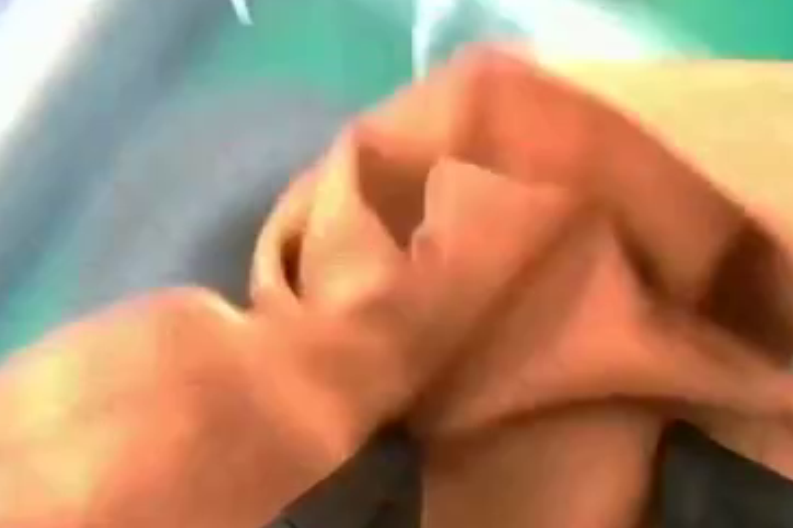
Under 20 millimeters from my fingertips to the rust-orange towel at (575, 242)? no
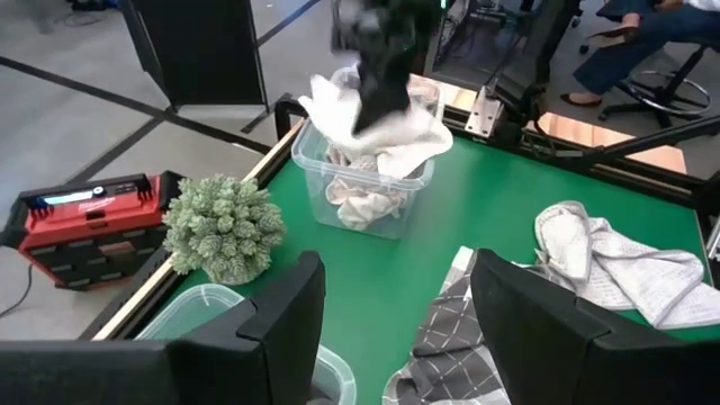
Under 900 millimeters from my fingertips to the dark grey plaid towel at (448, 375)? yes
